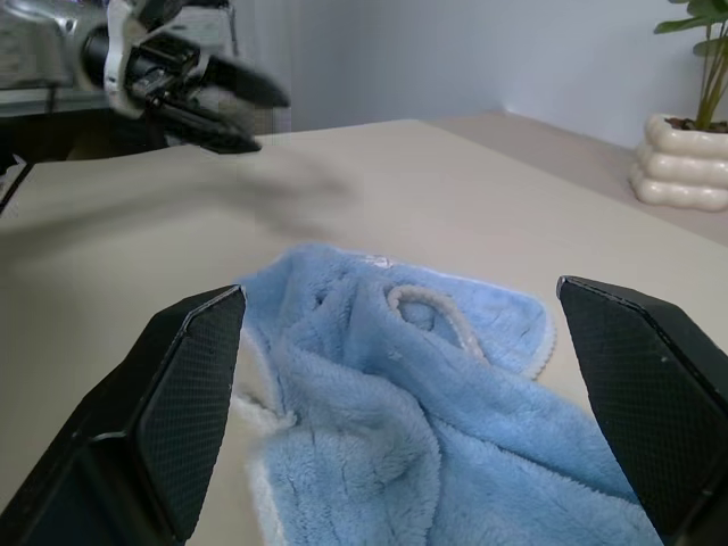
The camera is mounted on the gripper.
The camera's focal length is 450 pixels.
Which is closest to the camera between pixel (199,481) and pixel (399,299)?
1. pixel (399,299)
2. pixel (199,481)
2
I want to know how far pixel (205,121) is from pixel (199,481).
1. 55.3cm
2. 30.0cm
2
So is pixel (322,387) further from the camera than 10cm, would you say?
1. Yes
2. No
1
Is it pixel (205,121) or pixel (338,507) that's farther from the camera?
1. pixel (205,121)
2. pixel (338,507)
1
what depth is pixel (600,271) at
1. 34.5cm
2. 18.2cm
1
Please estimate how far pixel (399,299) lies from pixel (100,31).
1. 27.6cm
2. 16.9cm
1
